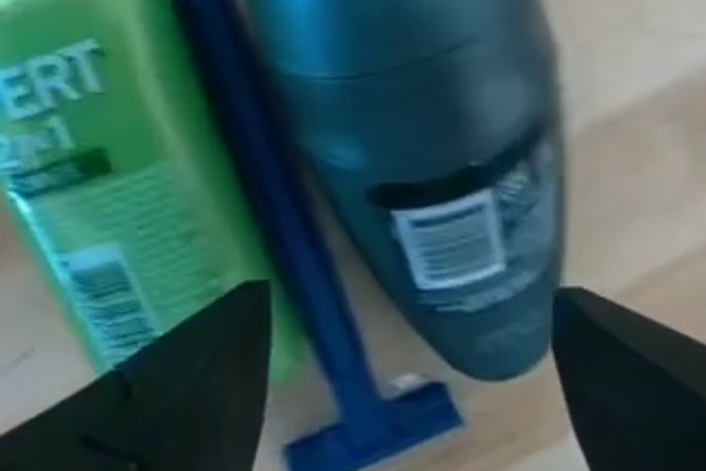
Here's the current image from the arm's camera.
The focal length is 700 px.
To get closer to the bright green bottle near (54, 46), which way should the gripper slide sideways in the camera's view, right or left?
left
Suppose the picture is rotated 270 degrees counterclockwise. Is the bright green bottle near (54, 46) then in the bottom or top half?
top
